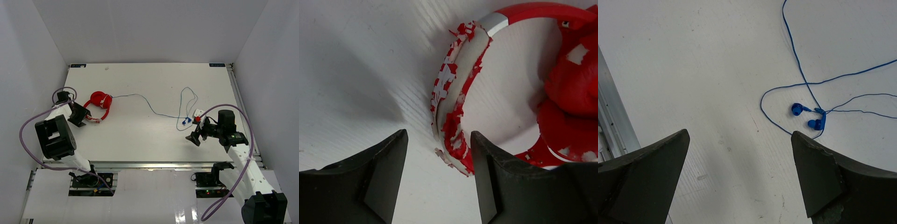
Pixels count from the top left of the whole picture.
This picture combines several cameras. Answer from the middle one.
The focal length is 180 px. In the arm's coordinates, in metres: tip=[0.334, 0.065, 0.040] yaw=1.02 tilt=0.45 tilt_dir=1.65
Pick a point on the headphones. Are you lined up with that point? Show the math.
Headphones: at (574, 88)
Spot straight below the gripper: (438, 134)
Error right in the picture: about 0.110 m
Error up in the picture: about 0.030 m
Picture right, in the arm's axes = (cos(yaw), sin(yaw)) = (cos(1.02), sin(1.02)) = (0.523, 0.852)
Picture up, in the arm's axes = (-sin(yaw), cos(yaw)) = (-0.852, 0.523)
Move = error right * picture right + error up * picture up = 0.110 * (0.523, 0.852) + 0.030 * (-0.852, 0.523) = (0.032, 0.109) m
Goal = tip + move = (0.334, 0.065) + (0.032, 0.109) = (0.366, 0.174) m
Length of the move = sqrt(0.032^2 + 0.109^2) = 0.114 m
Lined up (within 0.02 m)? 0.114 >= 0.02, so no
